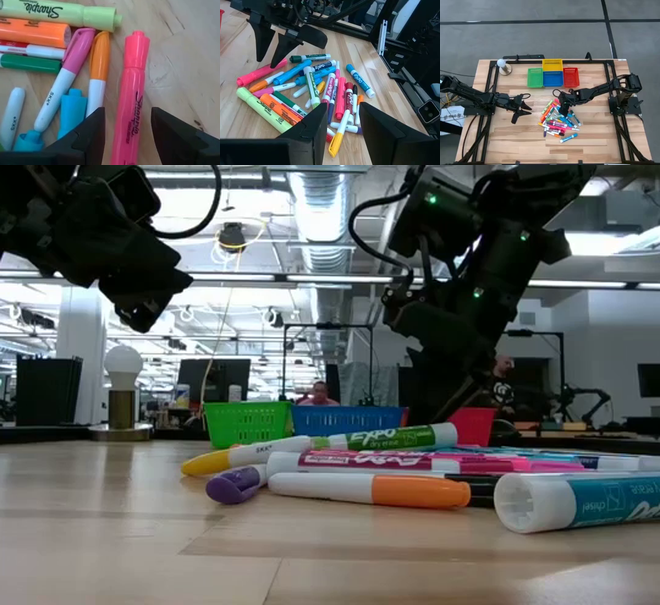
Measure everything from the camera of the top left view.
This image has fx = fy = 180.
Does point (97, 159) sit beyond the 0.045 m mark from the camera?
Yep.
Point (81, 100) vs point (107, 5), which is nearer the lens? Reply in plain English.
I'd say point (81, 100).
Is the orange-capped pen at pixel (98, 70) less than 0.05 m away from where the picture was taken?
Nope.
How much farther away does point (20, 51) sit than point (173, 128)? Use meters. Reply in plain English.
Depth difference is 0.064 m.
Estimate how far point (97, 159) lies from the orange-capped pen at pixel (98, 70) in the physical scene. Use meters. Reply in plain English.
Just about 0.067 m.
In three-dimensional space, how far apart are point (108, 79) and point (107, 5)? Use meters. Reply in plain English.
Looks like 0.064 m.
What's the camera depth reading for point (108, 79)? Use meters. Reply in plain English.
0.140 m, roughly.
